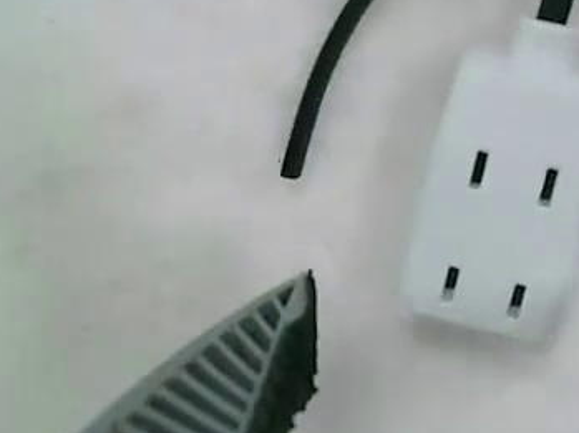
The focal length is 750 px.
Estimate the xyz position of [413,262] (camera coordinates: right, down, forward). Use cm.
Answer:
(2.6, 1.0, 15.7)

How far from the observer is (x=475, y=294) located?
154 mm

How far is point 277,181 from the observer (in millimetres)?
164

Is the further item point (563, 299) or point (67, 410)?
point (67, 410)

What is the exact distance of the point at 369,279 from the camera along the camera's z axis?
0.163m

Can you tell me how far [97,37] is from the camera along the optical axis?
0.555 ft

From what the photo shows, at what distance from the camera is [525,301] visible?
15.2cm

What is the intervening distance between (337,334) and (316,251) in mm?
20

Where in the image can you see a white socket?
(506, 199)

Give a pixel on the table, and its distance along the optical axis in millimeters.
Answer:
[29,14], 173 millimeters

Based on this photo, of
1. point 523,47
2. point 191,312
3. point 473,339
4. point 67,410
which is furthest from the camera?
point 67,410

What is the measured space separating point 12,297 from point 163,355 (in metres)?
0.042

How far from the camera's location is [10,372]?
0.204 meters

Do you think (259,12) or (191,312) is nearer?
(259,12)

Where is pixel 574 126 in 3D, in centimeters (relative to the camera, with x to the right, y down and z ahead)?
(5.5, -1.7, 14.0)

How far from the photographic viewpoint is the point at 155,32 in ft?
0.539

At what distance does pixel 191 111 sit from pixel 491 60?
6.6 centimetres

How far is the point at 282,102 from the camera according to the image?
0.520 ft
